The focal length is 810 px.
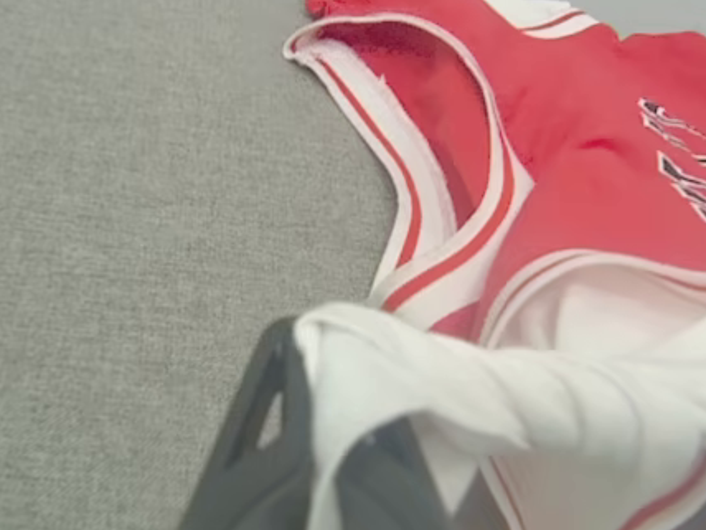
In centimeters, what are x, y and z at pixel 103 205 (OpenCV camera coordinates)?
(-7.0, -1.7, 22.8)

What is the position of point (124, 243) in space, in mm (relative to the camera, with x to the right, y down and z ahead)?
(-62, -6, 219)

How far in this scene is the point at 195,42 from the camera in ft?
1.014

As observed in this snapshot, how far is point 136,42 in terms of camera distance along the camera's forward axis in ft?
0.982

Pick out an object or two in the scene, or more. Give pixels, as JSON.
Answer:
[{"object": "twisted white sleeve", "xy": [447, 393]}]

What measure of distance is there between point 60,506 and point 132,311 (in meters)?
0.055

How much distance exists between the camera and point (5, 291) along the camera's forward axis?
198 mm

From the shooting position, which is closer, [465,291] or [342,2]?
[465,291]

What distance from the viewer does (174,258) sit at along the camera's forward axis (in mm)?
220

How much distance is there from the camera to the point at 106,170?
239 mm

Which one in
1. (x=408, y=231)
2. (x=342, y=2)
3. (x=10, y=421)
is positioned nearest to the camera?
(x=10, y=421)

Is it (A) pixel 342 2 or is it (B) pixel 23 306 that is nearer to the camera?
(B) pixel 23 306

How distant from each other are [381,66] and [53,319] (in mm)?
172

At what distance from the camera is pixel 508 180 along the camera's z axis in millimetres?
250

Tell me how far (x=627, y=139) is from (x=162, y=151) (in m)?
0.155

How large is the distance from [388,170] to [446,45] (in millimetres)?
68

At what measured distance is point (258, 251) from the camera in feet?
0.753

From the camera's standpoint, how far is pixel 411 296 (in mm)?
208
